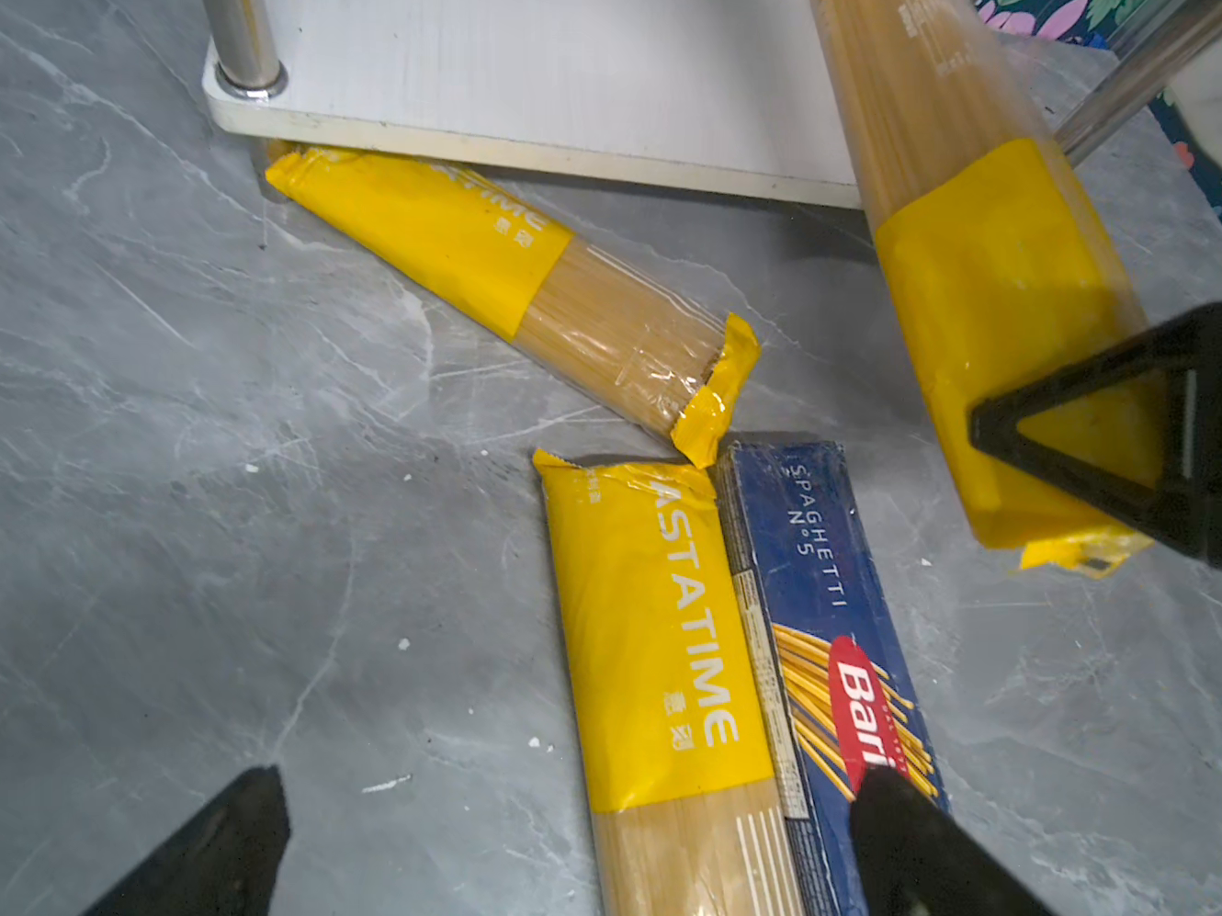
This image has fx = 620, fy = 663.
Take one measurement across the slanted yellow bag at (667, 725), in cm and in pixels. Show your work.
Actual size ≈ 7.8 cm
Edge pixels: (581, 741), (759, 709)
Apparent size = √((759 - 581)² + (741 - 709)²) = 181 px
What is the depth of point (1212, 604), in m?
0.388
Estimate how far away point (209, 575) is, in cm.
26.5
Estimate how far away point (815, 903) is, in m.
0.246
